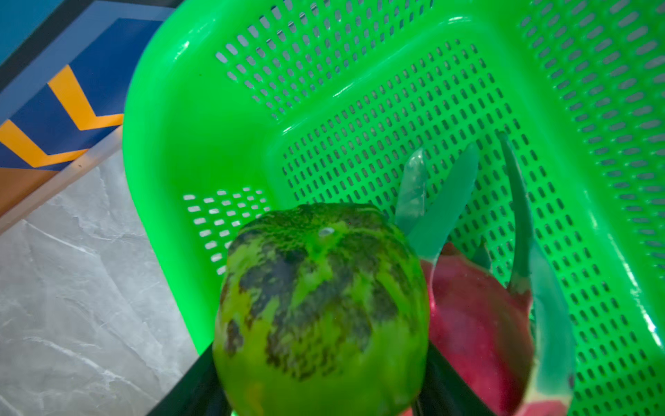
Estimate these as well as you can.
Q: Is the point at (483, 128) nearer than 400 millimeters to the camera or not?
A: Yes.
Q: Which object lies further away from the lens, the point at (253, 164) or the point at (221, 30)?
A: point at (253, 164)
Q: I'm wondering how far the point at (483, 128) is from the point at (253, 164). Answer in mm. Digits only.
A: 172
Q: For the point at (159, 307) and the point at (583, 173), whose distance to the camera is larger?
A: point at (159, 307)
Q: What's the straight distance from the point at (583, 173) over to the point at (63, 247), in mm? Digits only.
A: 489
Q: Give me the direct distance from the point at (159, 307) to the point at (189, 284). Answer in mm. Digits only.
A: 177
